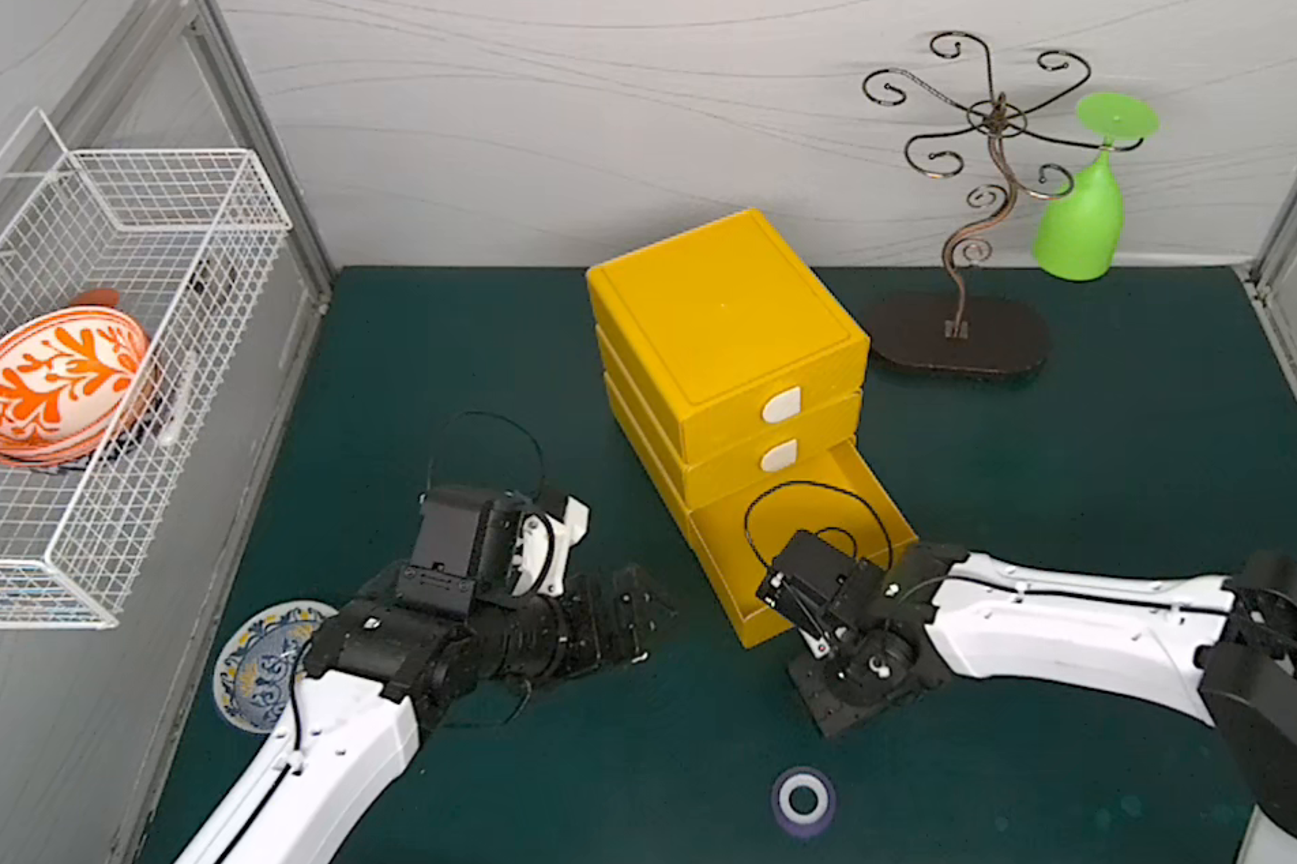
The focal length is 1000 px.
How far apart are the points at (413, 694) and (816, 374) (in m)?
0.44
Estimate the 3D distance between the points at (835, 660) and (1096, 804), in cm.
28.3
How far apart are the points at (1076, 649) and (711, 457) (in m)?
0.41
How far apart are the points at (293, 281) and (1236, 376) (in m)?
1.14
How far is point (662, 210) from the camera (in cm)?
117.1
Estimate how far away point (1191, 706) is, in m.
0.47
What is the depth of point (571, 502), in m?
0.79
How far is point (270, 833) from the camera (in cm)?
47.5
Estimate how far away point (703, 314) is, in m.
0.90
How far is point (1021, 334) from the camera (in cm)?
116.7
